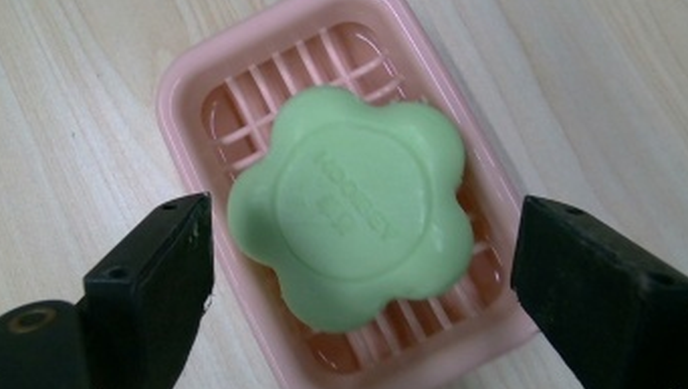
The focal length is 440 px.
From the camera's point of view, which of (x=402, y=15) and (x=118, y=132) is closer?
(x=402, y=15)

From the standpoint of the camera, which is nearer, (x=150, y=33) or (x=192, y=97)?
(x=192, y=97)

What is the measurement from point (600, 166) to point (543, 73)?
0.127 ft

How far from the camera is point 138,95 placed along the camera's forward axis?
0.17m

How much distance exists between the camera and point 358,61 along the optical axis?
0.509 feet

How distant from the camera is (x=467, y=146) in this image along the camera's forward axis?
0.13 metres

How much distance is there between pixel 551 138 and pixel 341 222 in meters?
0.10

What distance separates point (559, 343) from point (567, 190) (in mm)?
92

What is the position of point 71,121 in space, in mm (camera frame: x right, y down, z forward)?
(-109, -29, 168)

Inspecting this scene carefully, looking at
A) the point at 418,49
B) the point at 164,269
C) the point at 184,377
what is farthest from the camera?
the point at 184,377

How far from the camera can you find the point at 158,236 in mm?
73

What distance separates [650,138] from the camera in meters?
0.16

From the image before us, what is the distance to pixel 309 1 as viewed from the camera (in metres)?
0.14

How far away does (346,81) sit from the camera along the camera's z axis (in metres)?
0.15

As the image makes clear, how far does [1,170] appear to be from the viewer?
167 millimetres

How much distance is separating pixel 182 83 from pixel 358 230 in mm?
74

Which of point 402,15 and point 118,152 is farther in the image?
point 118,152

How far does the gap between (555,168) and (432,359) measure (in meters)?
0.08

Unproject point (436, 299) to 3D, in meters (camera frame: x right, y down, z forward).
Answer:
(0.029, 0.033, 0.142)

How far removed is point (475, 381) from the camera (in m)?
0.15

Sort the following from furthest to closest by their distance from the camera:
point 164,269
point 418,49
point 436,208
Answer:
point 418,49 > point 436,208 > point 164,269

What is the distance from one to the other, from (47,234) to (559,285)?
0.575ft

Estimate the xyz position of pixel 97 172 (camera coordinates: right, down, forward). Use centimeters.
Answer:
(-9.6, -0.9, 16.6)
